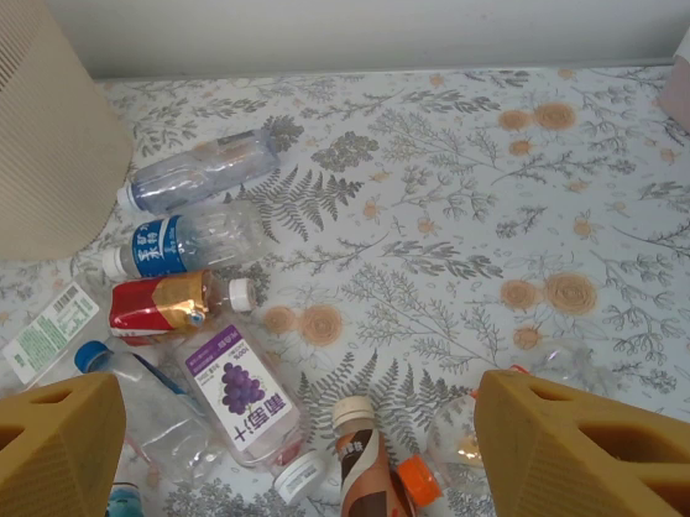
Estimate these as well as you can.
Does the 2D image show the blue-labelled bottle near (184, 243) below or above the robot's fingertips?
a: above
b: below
a
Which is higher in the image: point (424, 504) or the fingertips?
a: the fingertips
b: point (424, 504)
a
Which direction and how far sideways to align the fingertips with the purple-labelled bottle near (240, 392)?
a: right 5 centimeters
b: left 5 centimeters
b
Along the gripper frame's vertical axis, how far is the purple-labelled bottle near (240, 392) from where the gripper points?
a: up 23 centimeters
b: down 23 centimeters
b
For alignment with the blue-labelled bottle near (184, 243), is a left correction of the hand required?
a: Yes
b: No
a
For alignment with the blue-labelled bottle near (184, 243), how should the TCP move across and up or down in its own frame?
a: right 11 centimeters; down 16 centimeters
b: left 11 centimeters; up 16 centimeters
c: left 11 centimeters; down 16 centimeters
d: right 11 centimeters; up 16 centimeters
c
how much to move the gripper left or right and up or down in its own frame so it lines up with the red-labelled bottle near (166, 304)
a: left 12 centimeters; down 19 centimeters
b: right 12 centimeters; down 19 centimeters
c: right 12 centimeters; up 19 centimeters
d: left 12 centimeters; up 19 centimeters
a
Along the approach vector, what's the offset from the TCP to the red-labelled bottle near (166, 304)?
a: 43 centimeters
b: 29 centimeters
b
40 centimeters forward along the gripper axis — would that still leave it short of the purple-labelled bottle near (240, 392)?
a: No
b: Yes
a
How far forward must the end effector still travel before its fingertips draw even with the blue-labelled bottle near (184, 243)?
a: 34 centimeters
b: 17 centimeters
a
